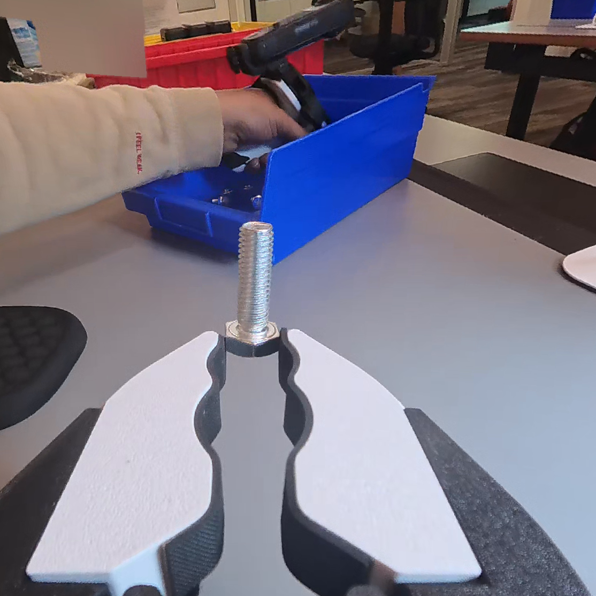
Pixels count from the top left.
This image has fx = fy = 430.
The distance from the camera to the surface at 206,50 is 74.3 centimetres.
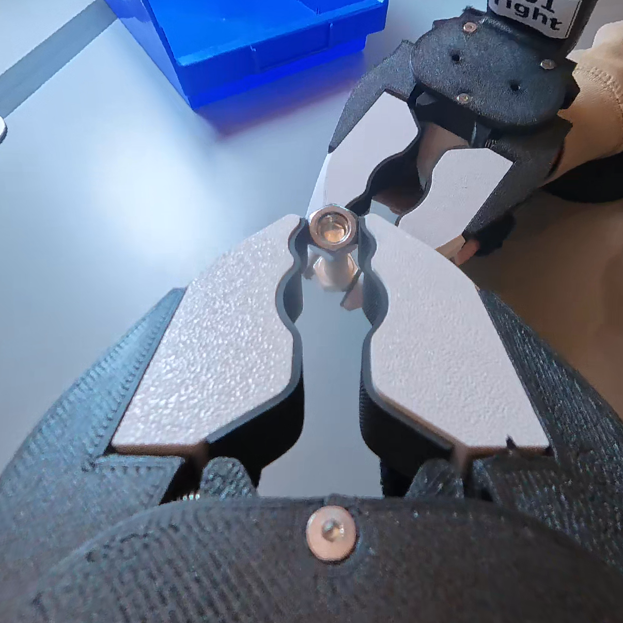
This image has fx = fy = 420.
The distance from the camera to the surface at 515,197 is 16.0 centimetres.
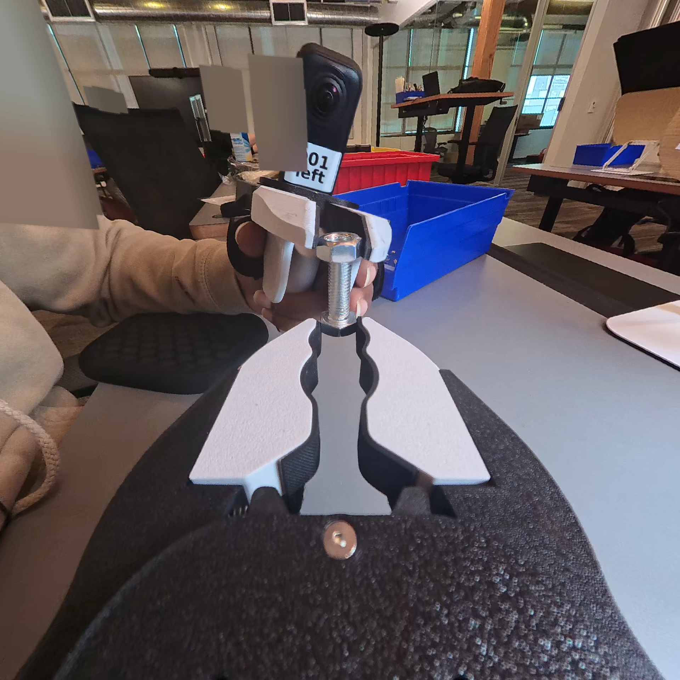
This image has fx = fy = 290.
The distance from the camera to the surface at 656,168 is 153.9 centimetres.
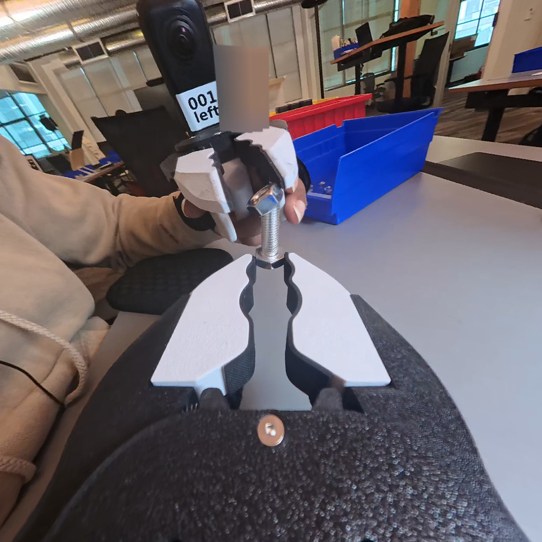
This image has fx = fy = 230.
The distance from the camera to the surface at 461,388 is 15.3 centimetres.
